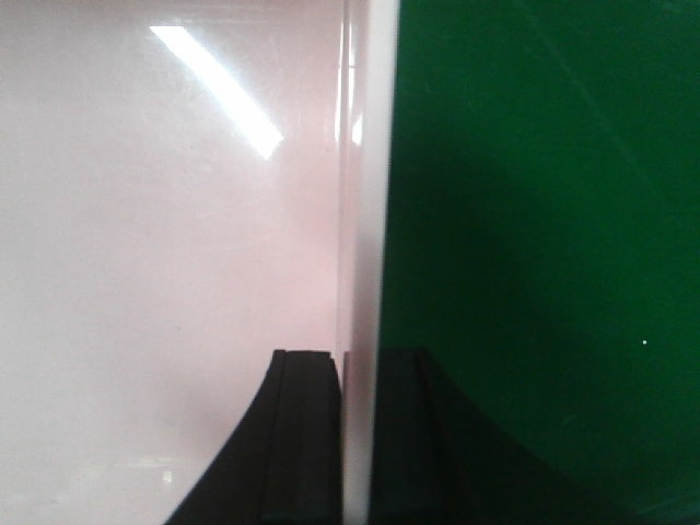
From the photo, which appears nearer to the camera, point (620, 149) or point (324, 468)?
point (324, 468)

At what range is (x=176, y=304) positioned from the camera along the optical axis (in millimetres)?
197

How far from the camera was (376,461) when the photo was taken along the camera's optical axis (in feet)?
0.262

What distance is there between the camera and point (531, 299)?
0.259 metres

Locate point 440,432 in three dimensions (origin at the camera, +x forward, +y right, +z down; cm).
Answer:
(8.0, 1.3, 2.8)

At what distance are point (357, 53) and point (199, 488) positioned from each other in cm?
15.6

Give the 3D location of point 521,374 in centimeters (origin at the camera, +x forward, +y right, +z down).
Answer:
(26.1, 8.2, 6.3)

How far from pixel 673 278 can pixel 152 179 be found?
0.789 feet

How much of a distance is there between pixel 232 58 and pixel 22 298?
110 mm

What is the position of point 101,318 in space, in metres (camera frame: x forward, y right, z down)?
(0.194, -0.088, 0.027)

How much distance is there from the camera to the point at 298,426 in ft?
0.277

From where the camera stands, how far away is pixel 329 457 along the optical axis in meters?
0.077

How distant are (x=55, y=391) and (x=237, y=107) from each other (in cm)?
12.0

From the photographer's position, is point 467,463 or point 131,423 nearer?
point 467,463

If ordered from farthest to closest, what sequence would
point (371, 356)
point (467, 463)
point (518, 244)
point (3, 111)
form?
point (518, 244), point (3, 111), point (371, 356), point (467, 463)

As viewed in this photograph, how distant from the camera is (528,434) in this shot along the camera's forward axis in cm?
26.2

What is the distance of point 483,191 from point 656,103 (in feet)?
0.311

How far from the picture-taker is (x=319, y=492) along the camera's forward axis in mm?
71

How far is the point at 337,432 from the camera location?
0.084 meters

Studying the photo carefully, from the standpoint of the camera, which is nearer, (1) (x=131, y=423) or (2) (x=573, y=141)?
(1) (x=131, y=423)

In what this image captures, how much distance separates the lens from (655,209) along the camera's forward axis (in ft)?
0.857

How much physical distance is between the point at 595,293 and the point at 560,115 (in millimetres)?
87

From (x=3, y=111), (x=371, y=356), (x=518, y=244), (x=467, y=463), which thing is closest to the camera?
(x=467, y=463)
